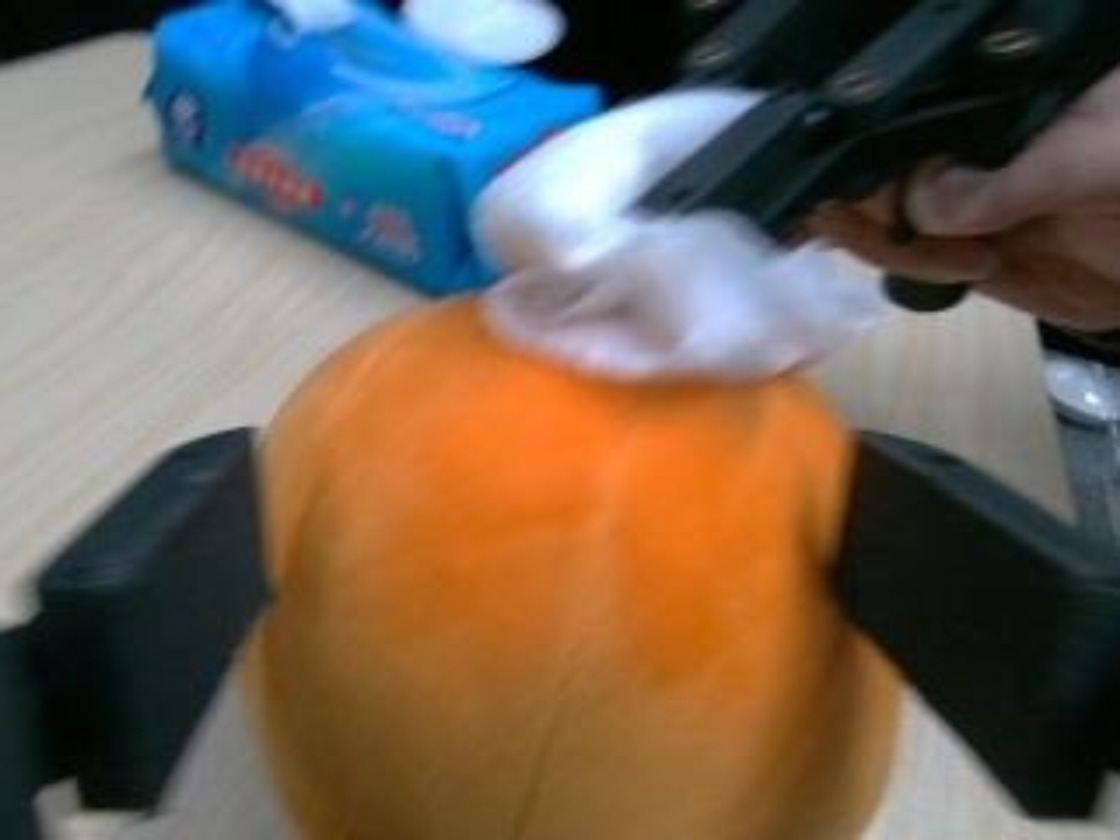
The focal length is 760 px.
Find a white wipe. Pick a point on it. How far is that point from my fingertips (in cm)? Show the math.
Where the fingertips would meet: pixel (547, 471), depth ≈ 11.4 cm
White wipe: pixel (645, 295), depth ≈ 10.5 cm
Ahead = object depth - fingertip depth = 10.5 - 11.4 = -0.9 cm
Right of the fingertips ≈ 1.3 cm
Down from the fingertips ≈ -2.5 cm
Total distance = √(ahead² + right² + down²) = √((-0.9)² + 1.3² + (-2.5)²) = 3.0 cm
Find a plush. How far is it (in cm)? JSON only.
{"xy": [558, 656], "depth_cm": 8.2}
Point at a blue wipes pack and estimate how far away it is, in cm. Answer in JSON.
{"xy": [351, 127], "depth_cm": 30.1}
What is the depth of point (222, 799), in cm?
16.5
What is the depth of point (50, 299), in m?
0.30
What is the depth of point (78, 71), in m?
0.48
